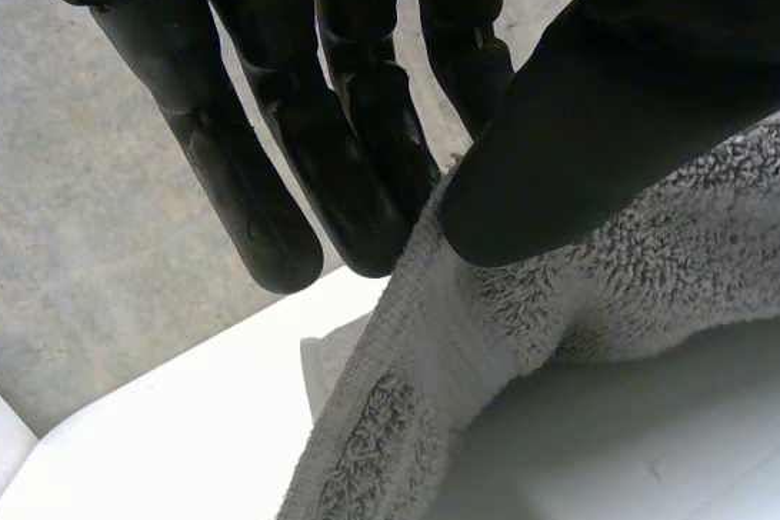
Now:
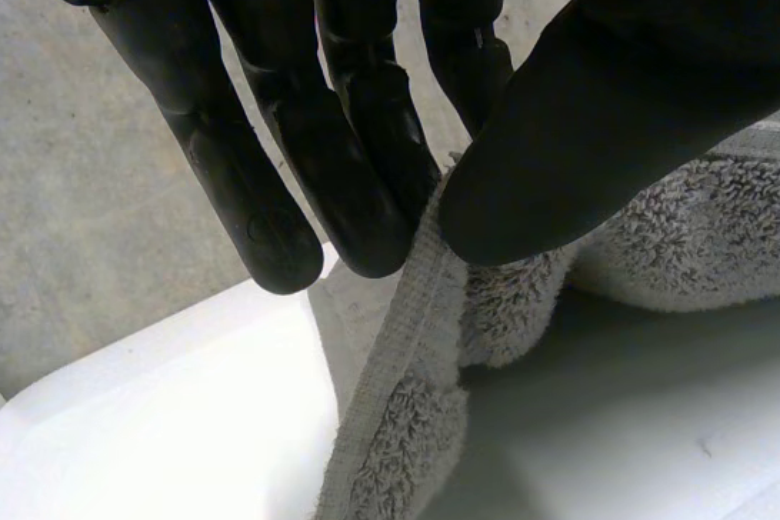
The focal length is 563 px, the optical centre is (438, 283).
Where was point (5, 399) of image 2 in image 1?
[37, 438]
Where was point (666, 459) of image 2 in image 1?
[622, 483]
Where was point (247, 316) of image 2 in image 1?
[260, 350]
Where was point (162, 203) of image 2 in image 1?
[174, 246]
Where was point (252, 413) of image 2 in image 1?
[268, 447]
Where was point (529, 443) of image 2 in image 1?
[509, 471]
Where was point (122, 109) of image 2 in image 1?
[133, 161]
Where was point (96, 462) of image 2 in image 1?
[130, 497]
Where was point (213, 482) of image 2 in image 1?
[237, 513]
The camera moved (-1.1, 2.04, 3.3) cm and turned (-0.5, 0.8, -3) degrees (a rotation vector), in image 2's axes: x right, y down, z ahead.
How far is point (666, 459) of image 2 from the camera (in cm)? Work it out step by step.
Same point in image 1: (622, 483)
Lens distortion: small
With the camera's turn undone = (622, 483) rotated by (0.5, -0.8, 3) degrees = (602, 486)
Shift in x = 602 − 666 = -64 px
Pixels from centre = 602 − 438 = 164 px
Depth = (focal length × move right − pixels from centre × move ahead) / shift = (563 × (-1.1) − 164 × 3.3) / (-64) = (-619.3 − 541.2) / (-64) = -1160.5 / (-64) = 18.1 cm
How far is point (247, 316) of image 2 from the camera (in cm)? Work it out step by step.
Same point in image 1: (260, 350)
Lens distortion: small
With the camera's turn undone = (260, 350) rotated by (0.5, -0.8, 3) degrees = (248, 336)
Shift in y = 336 − 316 = 20 px
Pixels from centre = 336 − 283 = 53 px
Depth = (focal length × move down − pixels from centre × move ahead) / shift = (563 × 2.04 − 53 × 3.3) / 20 = (1148.52 − 174.9) / 20 = 973.62 / 20 = 48.7 cm
